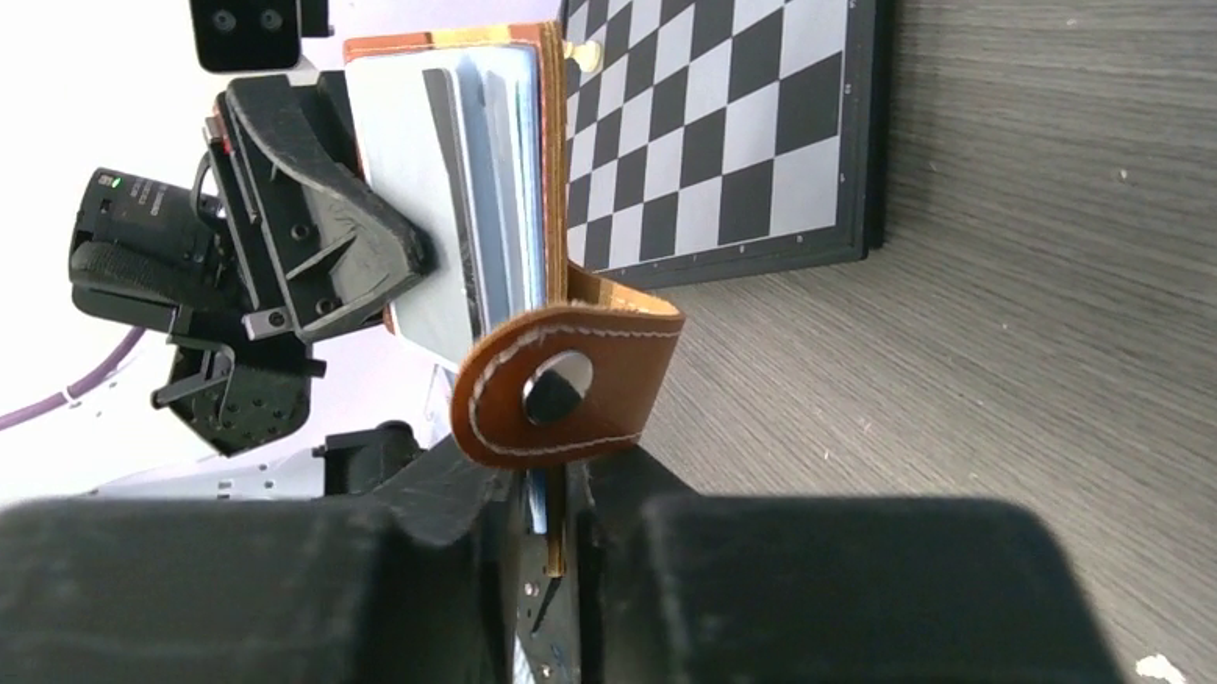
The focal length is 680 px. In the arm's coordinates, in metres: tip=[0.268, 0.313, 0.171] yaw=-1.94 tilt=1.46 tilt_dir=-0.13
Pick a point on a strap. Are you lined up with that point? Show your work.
Strap: at (567, 384)
Going straight down, the gripper lands at: (995, 457)
Offset right in the image ≈ 0.056 m, after correcting for the viewing angle (in raw pixels, the point is left of the landing spot)
Offset up in the image ≈ -0.019 m, after correcting for the viewing angle (in raw pixels, the point is above the landing spot)
Image right, in the arm's axes = (cos(yaw), sin(yaw)) = (cos(-1.94), sin(-1.94)) = (-0.361, -0.933)
Image up, in the arm's axes = (-sin(yaw), cos(yaw)) = (0.933, -0.361)
Move = offset right × image right + offset up × image up = 0.056 × (-0.361, -0.933) + (-0.019) × (0.933, -0.361) = (-0.038, -0.045) m
Goal = tip + move = (0.268, 0.313) + (-0.038, -0.045) = (0.230, 0.268) m
Distance to move = √((-0.038)² + (-0.045)²) = 0.059 m
Lined up (within 0.02 m)? 0.059 ≥ 0.02, so no
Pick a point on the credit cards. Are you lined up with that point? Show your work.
Credit cards: at (499, 153)
Going straight down, the gripper lands at: (995, 457)
Offset right in the image ≈ 0.009 m, after correcting for the viewing angle (in raw pixels, the point is left of the landing spot)
Offset up in the image ≈ 0.051 m
Image right, in the arm's axes = (cos(yaw), sin(yaw)) = (cos(-1.94), sin(-1.94)) = (-0.361, -0.933)
Image up, in the arm's axes = (-sin(yaw), cos(yaw)) = (0.933, -0.361)
Move = offset right × image right + offset up × image up = 0.009 × (-0.361, -0.933) + 0.051 × (0.933, -0.361) = (0.044, -0.027) m
Goal = tip + move = (0.268, 0.313) + (0.044, -0.027) = (0.312, 0.286) m
Distance to move = √(0.044² + (-0.027)²) = 0.052 m
Lined up (within 0.02 m)? 0.052 ≥ 0.02, so no
